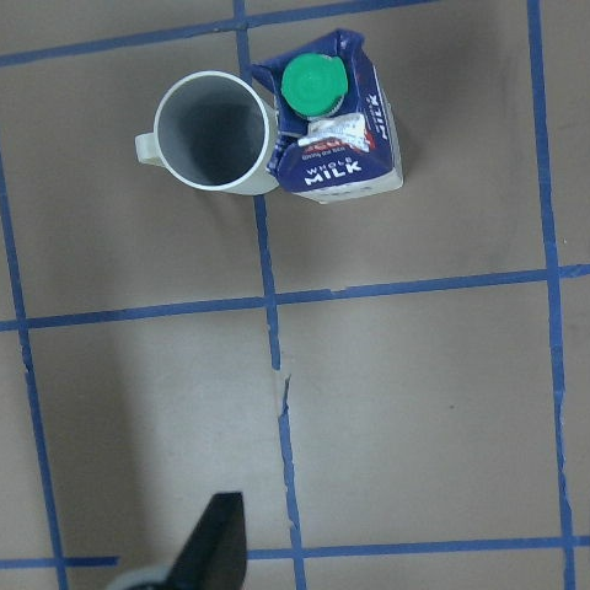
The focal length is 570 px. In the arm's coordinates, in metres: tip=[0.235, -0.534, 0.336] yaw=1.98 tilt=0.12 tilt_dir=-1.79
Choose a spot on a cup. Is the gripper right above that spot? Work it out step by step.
Cup: pixel (213, 138)
Where the gripper would land: (426, 344)
Error right in the picture ≈ -0.177 m
Error up in the picture ≈ 0.180 m
Picture right, in the arm's axes = (cos(yaw), sin(yaw)) = (cos(1.98), sin(1.98)) = (-0.398, 0.917)
Picture up, in the arm's axes = (-sin(yaw), cos(yaw)) = (-0.917, -0.398)
Move = error right × picture right + error up × picture up = -0.177 × (-0.398, 0.917) + 0.180 × (-0.917, -0.398) = (-0.095, -0.234) m
Target = tip + move = (0.235, -0.534) + (-0.095, -0.234) = (0.140, -0.768) m
Length of the move = √((-0.095)² + (-0.234)²) = 0.253 m
Lined up (within 0.02 m)? 0.253 ≥ 0.02, so no
